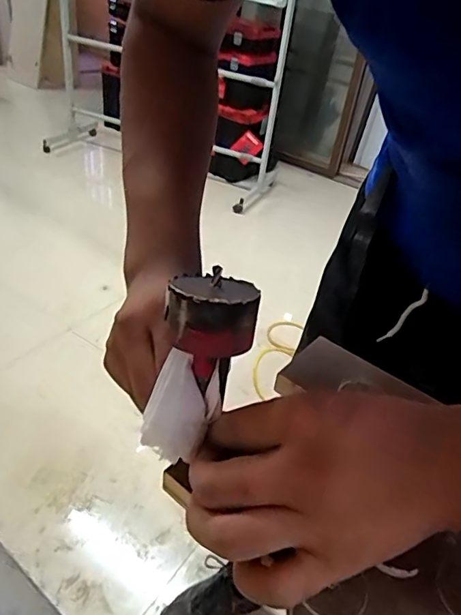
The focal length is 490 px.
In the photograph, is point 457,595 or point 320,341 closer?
point 457,595

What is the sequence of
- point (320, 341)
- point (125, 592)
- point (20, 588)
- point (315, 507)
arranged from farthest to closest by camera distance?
point (125, 592) > point (320, 341) > point (20, 588) > point (315, 507)

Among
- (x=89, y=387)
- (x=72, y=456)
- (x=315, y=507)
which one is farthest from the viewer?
(x=89, y=387)

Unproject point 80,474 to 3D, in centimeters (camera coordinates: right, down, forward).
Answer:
(-38.9, 43.5, 126.9)

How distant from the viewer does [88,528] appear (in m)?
1.158

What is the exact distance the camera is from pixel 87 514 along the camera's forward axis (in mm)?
1185

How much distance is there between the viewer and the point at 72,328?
1.733m

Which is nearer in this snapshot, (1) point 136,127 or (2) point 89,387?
(1) point 136,127

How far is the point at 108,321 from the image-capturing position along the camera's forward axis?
72.62 inches

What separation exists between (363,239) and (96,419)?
44.15 inches

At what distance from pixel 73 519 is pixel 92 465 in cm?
15.6

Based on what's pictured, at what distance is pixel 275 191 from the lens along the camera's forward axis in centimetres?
286.2

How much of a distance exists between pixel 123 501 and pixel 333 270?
0.921 meters

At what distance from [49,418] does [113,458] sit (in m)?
0.229

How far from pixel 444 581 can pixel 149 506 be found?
108.8 cm

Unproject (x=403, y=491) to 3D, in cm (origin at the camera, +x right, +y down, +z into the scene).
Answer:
(7.9, 8.4, 22.2)

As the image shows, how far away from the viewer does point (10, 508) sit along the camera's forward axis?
1.142 m

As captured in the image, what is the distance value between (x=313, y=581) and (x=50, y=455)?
1.231 meters

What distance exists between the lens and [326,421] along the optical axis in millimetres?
219

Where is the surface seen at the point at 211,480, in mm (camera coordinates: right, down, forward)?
(-9, 79, 224)

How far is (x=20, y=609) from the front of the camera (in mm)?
225

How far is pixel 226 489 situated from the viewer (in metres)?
0.218
